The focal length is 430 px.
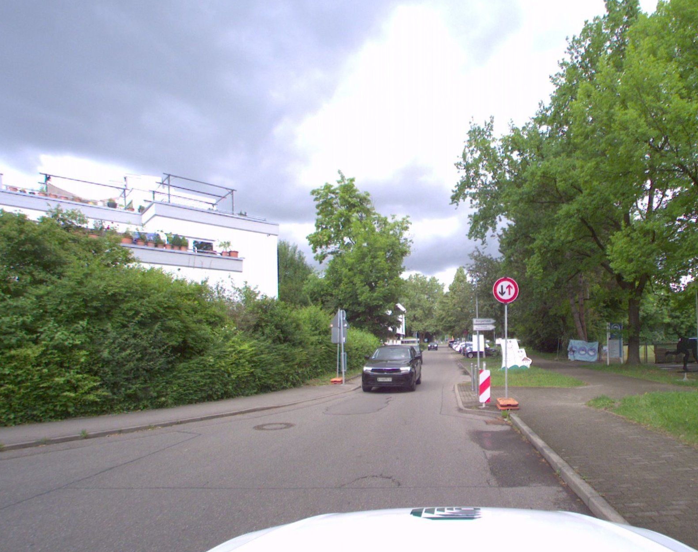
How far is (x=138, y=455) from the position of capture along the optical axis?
6716 millimetres

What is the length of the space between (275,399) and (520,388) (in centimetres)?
818

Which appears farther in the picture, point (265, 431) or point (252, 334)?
point (252, 334)

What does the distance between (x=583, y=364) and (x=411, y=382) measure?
2125 centimetres

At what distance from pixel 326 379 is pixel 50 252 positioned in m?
9.71

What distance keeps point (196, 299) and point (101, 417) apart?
4509mm

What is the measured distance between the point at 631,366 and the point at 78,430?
25703 millimetres

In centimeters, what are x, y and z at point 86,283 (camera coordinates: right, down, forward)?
(-548, 29, 1079)

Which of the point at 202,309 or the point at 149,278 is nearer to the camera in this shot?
the point at 149,278

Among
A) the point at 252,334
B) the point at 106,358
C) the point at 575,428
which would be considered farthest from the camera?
the point at 252,334

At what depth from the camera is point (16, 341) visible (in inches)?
367

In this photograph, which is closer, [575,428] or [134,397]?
[575,428]

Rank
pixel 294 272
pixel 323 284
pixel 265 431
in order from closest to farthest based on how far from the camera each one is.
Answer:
pixel 265 431, pixel 323 284, pixel 294 272

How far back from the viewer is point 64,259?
36.9 ft

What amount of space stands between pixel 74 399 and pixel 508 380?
13.6m

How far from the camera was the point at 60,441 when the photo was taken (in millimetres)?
7874

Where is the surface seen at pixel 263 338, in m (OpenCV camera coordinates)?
(-2.65, 2.08, 14.86)

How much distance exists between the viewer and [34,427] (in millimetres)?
8968

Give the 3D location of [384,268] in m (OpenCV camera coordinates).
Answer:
(2.79, -0.47, 32.15)

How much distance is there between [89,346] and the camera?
10456mm

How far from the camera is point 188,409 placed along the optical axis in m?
10.8

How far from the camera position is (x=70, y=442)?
7928 millimetres

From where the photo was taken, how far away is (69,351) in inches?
397
